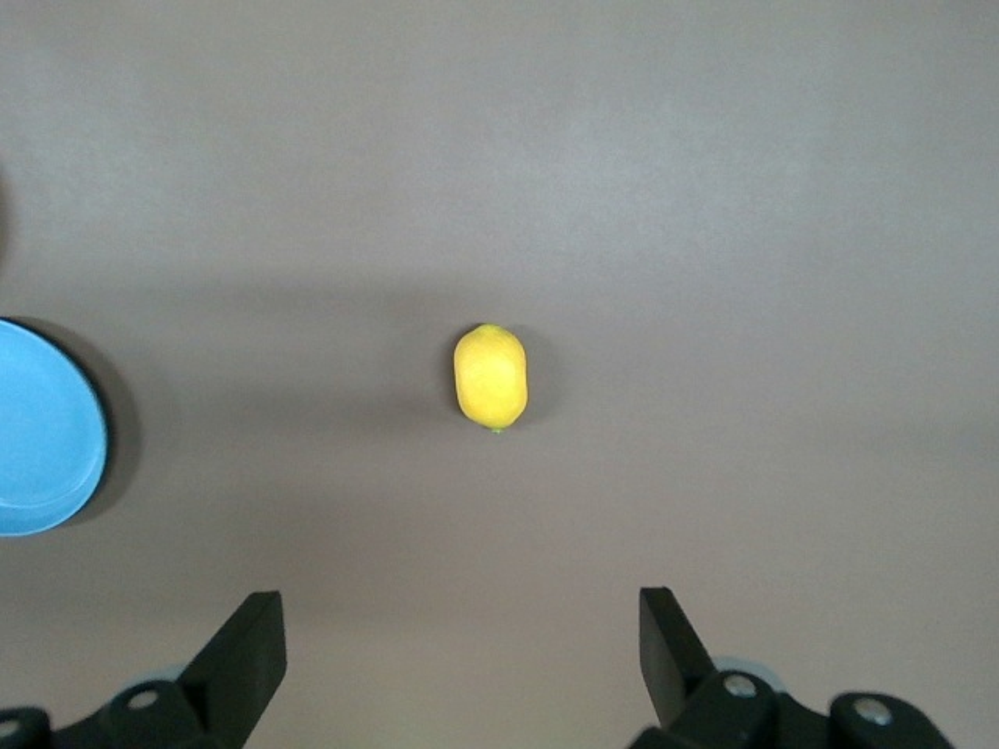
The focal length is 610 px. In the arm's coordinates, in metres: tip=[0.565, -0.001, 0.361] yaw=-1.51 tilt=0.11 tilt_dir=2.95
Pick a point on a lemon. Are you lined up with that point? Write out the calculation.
Lemon: at (490, 359)
Going straight down, the gripper lands at: (495, 369)
Offset right in the picture ≈ -0.005 m
Offset up in the picture ≈ 0.007 m
Picture right, in the arm's axes = (cos(yaw), sin(yaw)) = (cos(-1.51), sin(-1.51)) = (0.061, -0.998)
Picture up, in the arm's axes = (-sin(yaw), cos(yaw)) = (0.998, 0.061)
Move = offset right × picture right + offset up × picture up = -0.005 × (0.061, -0.998) + 0.007 × (0.998, 0.061) = (0.007, 0.005) m
Goal = tip + move = (0.565, -0.001) + (0.007, 0.005) = (0.572, 0.004) m
Length of the move = √(0.007² + 0.005²) = 0.009 m
Lined up (within 0.02 m)? 0.009 < 0.02, so yes
